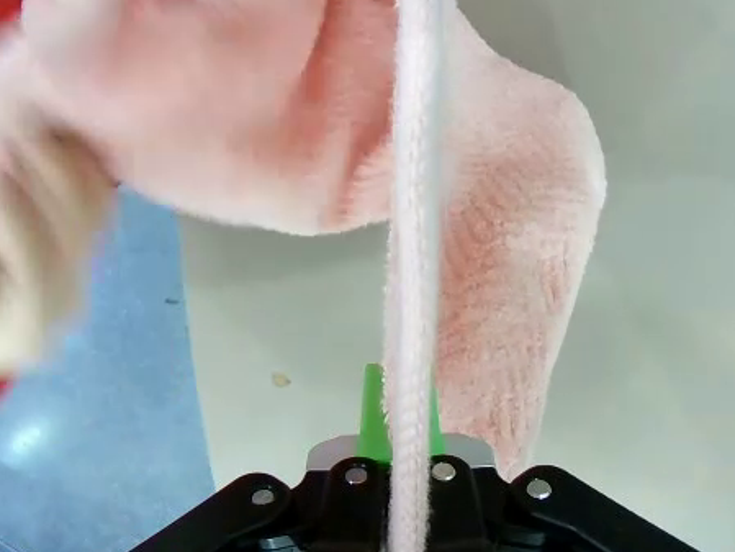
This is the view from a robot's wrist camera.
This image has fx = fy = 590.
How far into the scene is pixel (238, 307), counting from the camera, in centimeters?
56.5 cm

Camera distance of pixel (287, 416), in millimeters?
593 mm

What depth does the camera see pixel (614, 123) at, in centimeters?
41.0 cm

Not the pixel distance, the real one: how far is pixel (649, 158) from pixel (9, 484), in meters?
3.087 m

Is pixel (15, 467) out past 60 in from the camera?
yes

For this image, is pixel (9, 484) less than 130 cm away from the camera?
no

